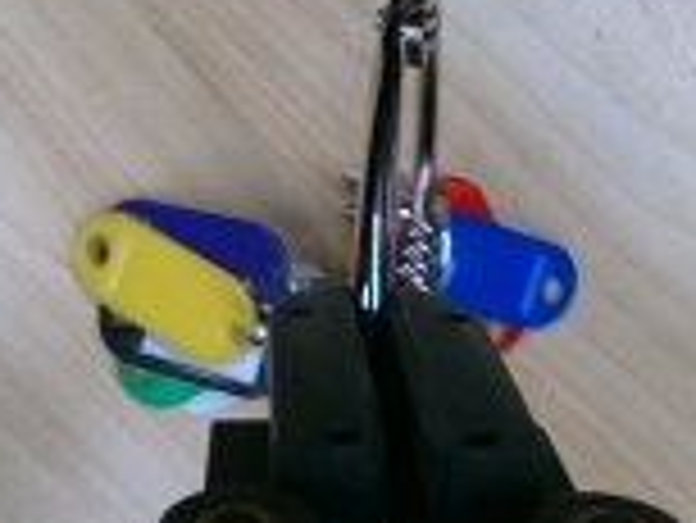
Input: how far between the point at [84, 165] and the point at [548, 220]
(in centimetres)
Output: 11 cm or so.
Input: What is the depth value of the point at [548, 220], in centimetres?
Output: Around 24 cm.
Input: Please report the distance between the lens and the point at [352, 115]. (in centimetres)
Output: It's roughly 23 cm from the lens.
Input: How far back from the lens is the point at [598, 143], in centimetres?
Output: The depth is 24 cm.
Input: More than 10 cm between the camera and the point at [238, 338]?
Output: Yes.
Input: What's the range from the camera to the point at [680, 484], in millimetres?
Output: That's 265 mm.
